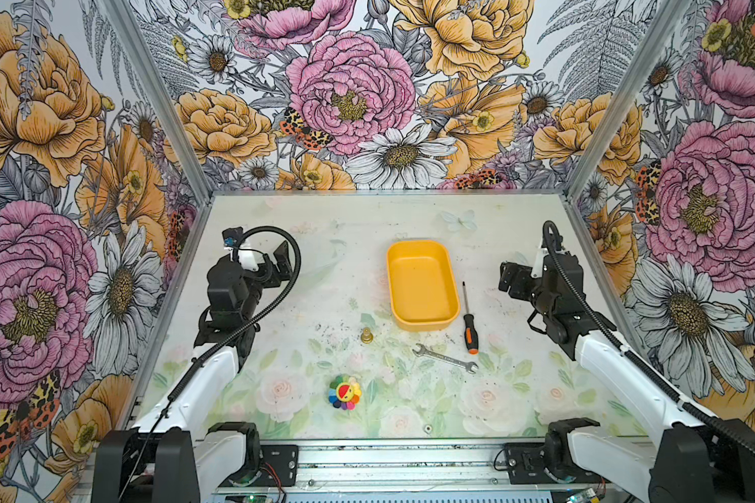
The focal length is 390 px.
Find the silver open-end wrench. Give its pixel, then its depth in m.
(422, 350), 0.908 m
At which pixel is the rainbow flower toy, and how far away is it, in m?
(346, 391), 0.831 m
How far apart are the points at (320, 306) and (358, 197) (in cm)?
42.0
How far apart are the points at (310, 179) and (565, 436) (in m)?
0.946
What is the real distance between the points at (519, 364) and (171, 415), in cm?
72.4
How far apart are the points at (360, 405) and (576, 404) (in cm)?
46.6
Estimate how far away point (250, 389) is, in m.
0.853
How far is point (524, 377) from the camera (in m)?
0.872
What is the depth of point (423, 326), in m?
0.940
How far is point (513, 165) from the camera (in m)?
1.210
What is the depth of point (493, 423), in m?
0.809
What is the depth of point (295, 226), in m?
1.150
